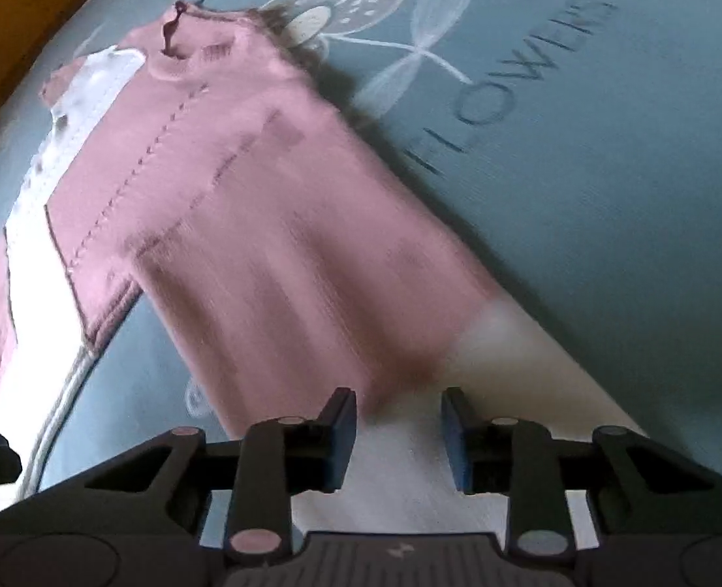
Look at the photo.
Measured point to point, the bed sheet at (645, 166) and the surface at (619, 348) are 75 mm apart.
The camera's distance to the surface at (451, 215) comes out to 201 mm.
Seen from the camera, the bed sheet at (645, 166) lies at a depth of 163 mm.
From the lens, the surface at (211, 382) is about 209 mm away.
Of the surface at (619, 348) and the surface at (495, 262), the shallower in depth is the surface at (619, 348).
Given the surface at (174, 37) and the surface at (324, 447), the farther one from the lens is the surface at (174, 37).
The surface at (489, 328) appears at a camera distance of 167 mm.
